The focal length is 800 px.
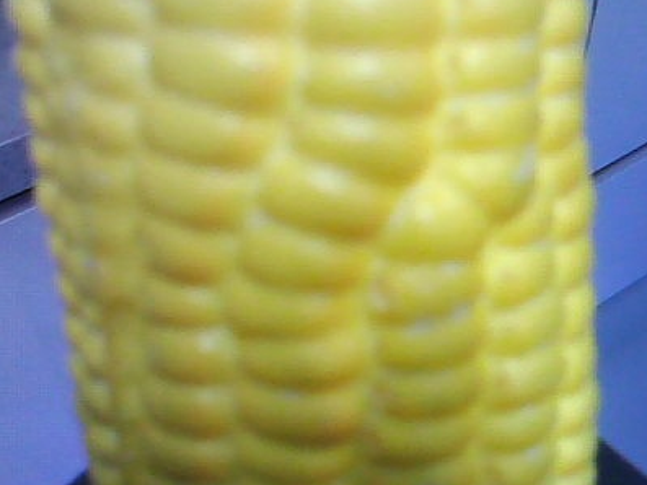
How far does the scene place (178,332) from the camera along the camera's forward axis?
0.071m

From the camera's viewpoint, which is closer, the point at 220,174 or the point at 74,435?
the point at 220,174

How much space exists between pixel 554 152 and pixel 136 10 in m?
0.039

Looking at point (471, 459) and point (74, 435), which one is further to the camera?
point (74, 435)

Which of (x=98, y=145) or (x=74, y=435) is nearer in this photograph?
(x=98, y=145)

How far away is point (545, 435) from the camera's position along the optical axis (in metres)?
0.077

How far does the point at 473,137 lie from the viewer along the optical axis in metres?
0.067

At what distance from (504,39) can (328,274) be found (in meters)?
0.025

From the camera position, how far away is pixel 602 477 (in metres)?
0.092

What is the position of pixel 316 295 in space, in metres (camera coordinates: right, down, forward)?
(-0.001, 0.005, 0.068)

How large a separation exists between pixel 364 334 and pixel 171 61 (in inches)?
1.10

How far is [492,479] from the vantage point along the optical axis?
0.076 meters

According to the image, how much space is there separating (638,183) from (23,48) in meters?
1.066

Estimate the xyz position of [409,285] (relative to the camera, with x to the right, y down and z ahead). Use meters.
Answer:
(0.007, 0.004, 0.068)

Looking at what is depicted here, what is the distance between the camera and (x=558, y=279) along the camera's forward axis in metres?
0.076

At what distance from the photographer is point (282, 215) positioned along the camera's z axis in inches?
2.61

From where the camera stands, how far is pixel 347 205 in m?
0.066

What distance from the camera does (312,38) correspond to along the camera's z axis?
2.47 inches

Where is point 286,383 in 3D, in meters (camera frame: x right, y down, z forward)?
(-0.003, 0.012, 0.070)

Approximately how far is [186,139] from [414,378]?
1.13 inches

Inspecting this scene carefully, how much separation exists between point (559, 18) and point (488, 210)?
1.9 centimetres
